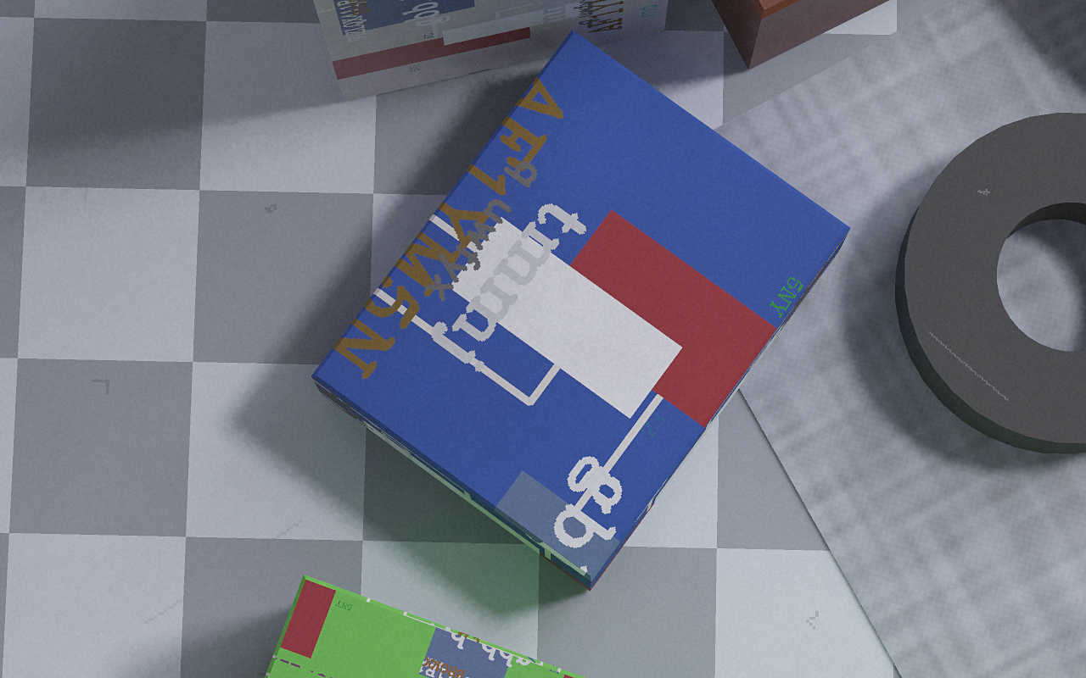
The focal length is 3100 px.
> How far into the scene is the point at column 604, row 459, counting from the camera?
637mm.
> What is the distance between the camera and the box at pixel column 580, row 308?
642mm.
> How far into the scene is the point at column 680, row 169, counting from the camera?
646mm.
